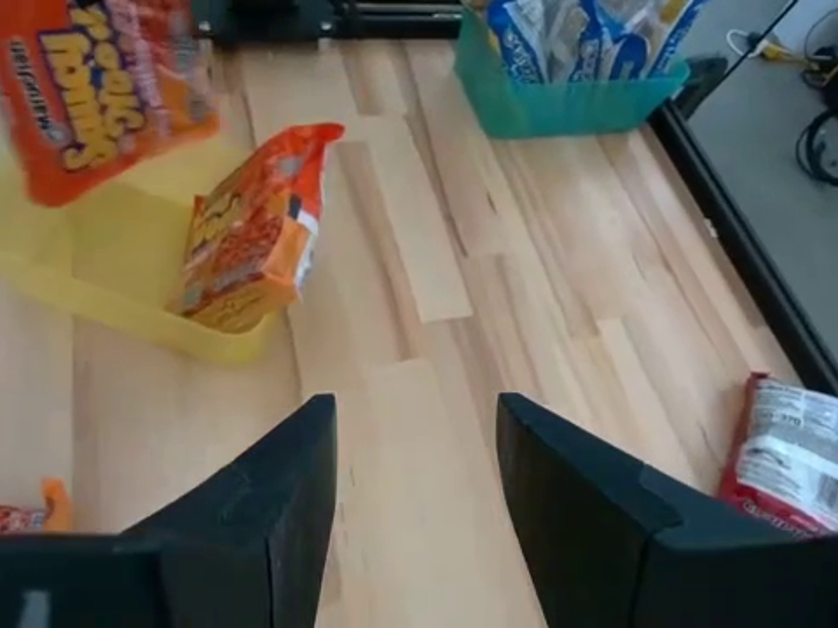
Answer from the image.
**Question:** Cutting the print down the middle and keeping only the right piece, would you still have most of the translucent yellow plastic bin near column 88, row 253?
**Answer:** no

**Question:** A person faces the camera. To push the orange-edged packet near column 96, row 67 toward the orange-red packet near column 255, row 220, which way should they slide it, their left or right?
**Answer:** left

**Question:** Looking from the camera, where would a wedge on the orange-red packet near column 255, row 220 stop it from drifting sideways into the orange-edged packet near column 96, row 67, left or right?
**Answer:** left

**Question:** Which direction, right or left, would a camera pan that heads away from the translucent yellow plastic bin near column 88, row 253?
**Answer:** right

